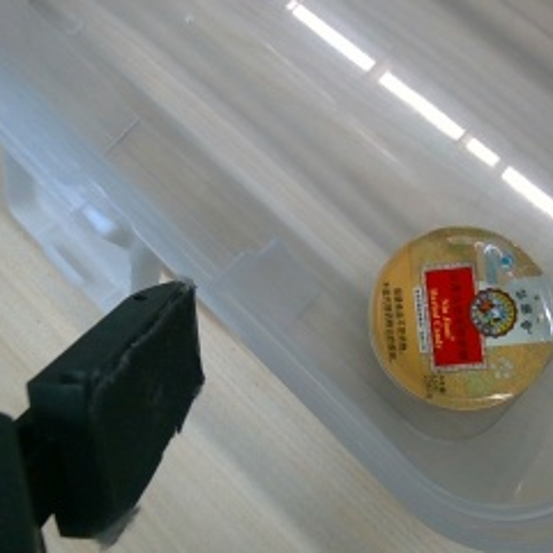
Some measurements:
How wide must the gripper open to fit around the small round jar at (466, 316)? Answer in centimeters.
That'd be about 6.6 cm.
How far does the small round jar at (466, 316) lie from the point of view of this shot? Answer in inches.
7.2 in, roughly.
